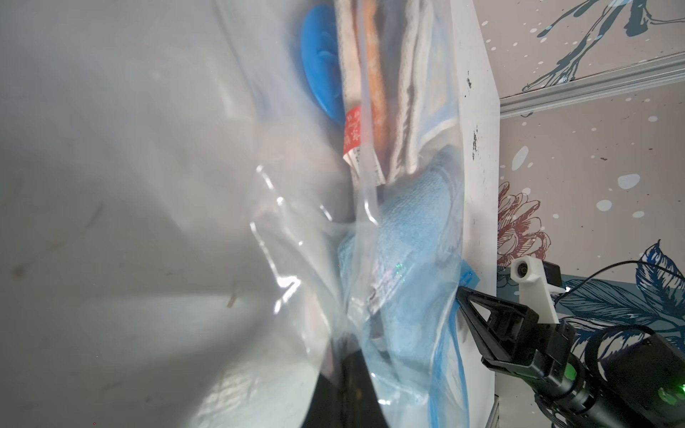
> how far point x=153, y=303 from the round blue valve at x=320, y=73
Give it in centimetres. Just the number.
10.7
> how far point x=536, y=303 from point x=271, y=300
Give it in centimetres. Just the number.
35.5
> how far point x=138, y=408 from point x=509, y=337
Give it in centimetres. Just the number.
33.1
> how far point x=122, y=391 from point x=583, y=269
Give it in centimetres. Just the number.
77.2
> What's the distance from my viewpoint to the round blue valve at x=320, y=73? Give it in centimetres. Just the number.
11.3
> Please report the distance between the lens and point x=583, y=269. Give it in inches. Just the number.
21.2
